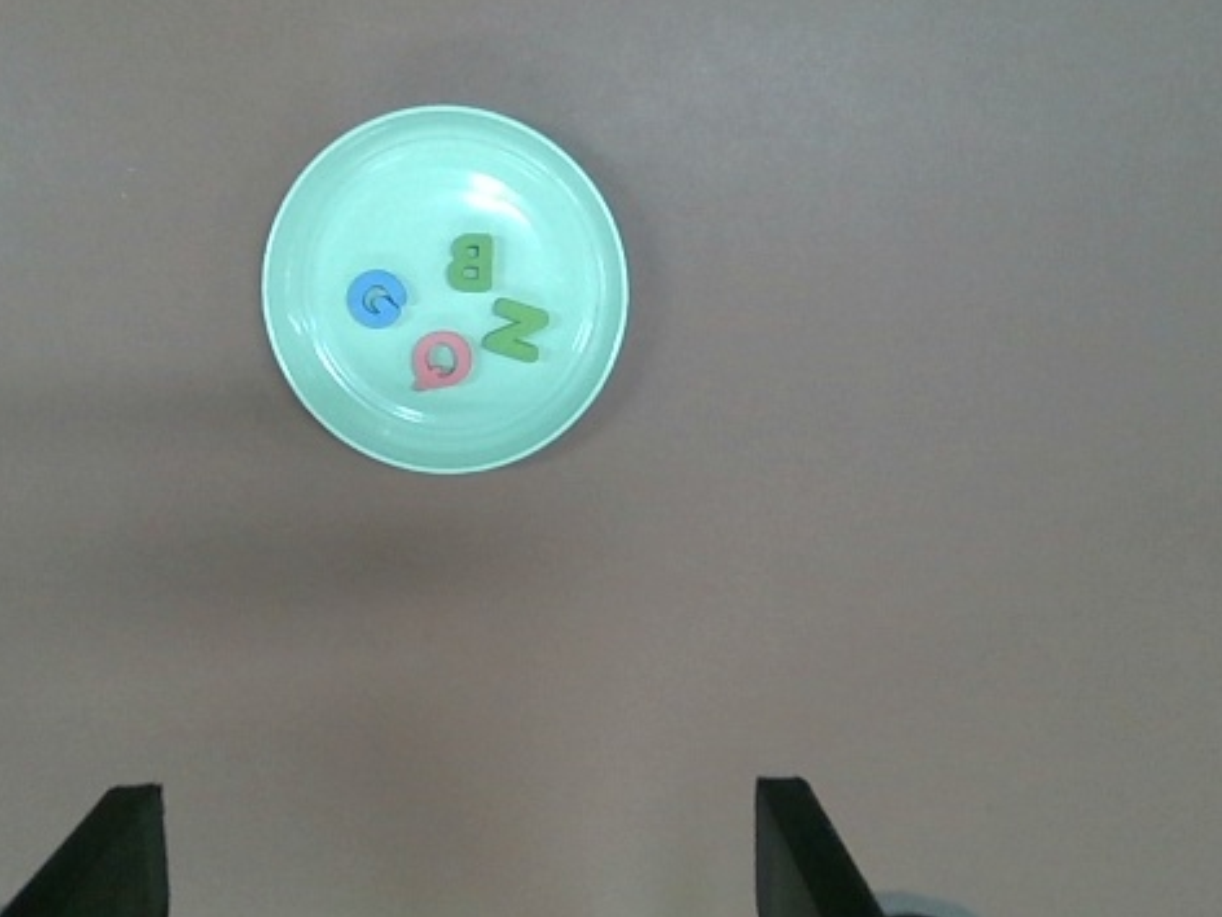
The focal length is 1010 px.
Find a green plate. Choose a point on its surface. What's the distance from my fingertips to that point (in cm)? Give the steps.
Where the fingertips would meet: pixel (460, 799), depth ~ 16.4 cm
Green plate: pixel (444, 273), depth ~ 56.2 cm
Forward = object depth - fingertip depth = 56.2 - 16.4 = 39.8 cm
Right of the fingertips ~ -3.5 cm
Down from the fingertips ~ -15.0 cm
Total distance = sqrt(forward**2 + right**2 + down**2) = sqrt(39.8**2 + (-3.5)**2 + (-15.0)**2) = 42.7 cm
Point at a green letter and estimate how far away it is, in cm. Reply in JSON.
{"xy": [506, 340], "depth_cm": 56.7}
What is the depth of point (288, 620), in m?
0.610
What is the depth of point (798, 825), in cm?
13.0
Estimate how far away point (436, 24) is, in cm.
53.8
